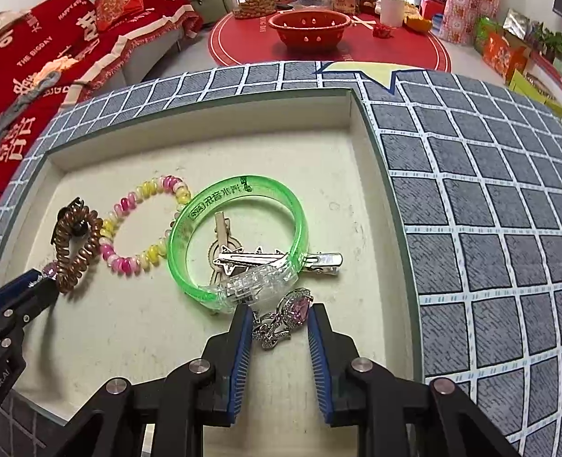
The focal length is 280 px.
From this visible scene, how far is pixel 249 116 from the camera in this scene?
0.616ft

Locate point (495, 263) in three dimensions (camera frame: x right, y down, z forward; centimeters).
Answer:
(13.0, 1.9, 13.1)

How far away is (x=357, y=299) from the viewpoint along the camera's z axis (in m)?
0.131

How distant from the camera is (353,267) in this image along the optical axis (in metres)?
0.140

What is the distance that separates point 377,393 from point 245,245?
107 millimetres

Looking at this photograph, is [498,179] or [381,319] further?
[498,179]

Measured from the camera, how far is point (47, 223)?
18.9cm

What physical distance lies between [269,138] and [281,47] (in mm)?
510

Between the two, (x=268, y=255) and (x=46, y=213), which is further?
(x=46, y=213)

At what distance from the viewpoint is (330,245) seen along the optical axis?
148 mm

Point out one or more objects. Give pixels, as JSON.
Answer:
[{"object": "green bangle", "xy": [235, 241]}]

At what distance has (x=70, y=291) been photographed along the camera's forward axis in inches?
5.80

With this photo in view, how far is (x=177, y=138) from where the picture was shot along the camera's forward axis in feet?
0.657

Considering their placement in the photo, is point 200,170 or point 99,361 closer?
point 99,361

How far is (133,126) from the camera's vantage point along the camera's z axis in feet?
0.621

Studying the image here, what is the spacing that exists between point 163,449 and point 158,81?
14.09 inches

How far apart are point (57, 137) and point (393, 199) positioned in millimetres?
415

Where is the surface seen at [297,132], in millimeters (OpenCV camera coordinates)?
(12, -71, 196)
